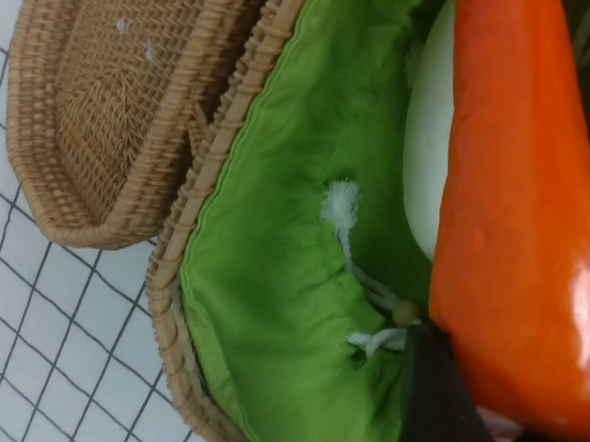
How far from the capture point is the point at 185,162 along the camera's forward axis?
0.793 feet

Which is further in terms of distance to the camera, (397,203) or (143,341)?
(143,341)

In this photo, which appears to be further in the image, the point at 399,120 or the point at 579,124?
the point at 399,120

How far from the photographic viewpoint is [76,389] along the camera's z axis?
17.14 inches

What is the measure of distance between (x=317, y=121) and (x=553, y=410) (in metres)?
0.16

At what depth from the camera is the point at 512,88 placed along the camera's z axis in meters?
0.12

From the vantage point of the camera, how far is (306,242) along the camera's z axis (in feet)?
0.87

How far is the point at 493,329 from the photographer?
0.10m

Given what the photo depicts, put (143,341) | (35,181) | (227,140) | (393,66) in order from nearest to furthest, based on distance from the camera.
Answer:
(227,140), (393,66), (35,181), (143,341)

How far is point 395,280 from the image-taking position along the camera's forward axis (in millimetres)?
275

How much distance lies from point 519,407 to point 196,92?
16.9 centimetres

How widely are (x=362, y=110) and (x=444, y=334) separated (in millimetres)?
160

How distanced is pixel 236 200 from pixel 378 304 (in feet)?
0.33

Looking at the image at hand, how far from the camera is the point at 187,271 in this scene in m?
0.21

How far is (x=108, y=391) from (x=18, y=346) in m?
0.10

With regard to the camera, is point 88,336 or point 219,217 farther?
point 88,336

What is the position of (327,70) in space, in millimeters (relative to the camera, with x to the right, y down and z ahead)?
(12, -57, 209)

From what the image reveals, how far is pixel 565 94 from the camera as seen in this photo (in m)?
0.12

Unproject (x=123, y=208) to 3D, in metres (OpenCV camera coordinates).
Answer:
(-0.076, -0.006, 0.251)

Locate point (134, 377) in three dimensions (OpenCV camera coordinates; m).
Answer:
(-0.115, 0.113, 0.405)

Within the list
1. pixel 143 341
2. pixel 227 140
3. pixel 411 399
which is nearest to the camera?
pixel 411 399

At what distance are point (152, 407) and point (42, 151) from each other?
193 mm

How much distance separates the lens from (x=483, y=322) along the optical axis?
103 mm
